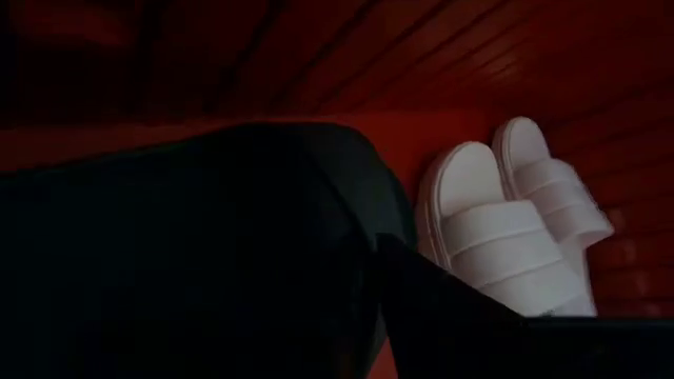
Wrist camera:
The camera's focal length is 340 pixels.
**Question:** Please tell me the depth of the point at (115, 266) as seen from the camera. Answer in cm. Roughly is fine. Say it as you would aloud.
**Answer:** Thirteen centimetres

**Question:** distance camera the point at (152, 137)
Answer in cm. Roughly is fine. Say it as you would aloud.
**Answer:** Fifteen centimetres

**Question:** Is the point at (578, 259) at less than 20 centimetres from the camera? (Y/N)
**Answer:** N

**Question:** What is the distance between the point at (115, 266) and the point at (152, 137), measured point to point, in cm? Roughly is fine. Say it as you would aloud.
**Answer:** Six centimetres

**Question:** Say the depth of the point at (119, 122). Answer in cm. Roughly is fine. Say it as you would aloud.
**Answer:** Fourteen centimetres

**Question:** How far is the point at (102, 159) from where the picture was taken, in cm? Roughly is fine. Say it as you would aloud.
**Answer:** Fourteen centimetres

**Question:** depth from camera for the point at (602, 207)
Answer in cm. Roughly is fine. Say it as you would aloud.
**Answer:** Thirty-five centimetres

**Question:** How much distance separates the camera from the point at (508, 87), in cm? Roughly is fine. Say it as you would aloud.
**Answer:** Twenty-seven centimetres

